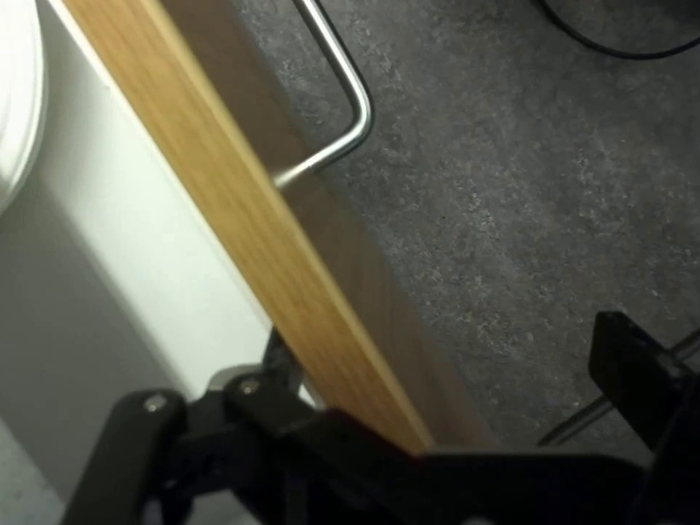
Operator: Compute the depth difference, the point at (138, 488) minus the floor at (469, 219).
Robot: -32.8 inches
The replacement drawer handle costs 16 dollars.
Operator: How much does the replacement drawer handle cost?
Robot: 16 dollars
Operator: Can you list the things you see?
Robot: Open drawer, metal handle, white round object, black cable, grey floor
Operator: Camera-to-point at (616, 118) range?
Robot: 34.5 inches
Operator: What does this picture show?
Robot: It shows an open wooden-fronted drawer with a metal handle, seen from above a grey floor, with my black gripper at the bottom edge.
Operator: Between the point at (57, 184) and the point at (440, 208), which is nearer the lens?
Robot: The point at (57, 184)
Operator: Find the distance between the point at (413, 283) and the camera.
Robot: 37.1 inches
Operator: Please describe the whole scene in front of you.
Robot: I'm looking down at an open drawer with a white interior, a wooden front and a curved silver handle. Part of a round white object shows at the left edge, and a black cable lies on the speckled grey floor at the upper right. Black parts of my gripper fill the bottom of the view.
